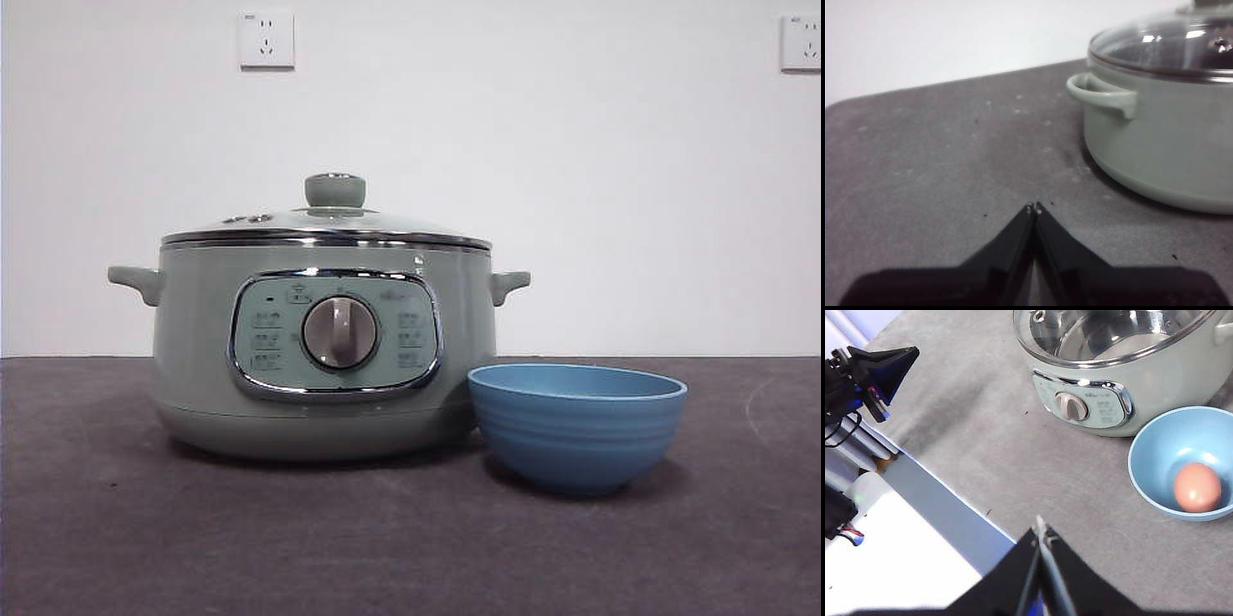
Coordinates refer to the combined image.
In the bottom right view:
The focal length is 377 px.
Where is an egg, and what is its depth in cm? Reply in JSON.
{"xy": [1198, 486], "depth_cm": 36.1}
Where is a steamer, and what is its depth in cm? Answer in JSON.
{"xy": [1161, 380], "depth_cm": 36.3}
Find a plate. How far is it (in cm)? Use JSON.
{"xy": [1161, 442], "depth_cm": 40.4}
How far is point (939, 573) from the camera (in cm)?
46.9
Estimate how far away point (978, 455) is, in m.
0.54
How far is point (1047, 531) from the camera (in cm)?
12.4
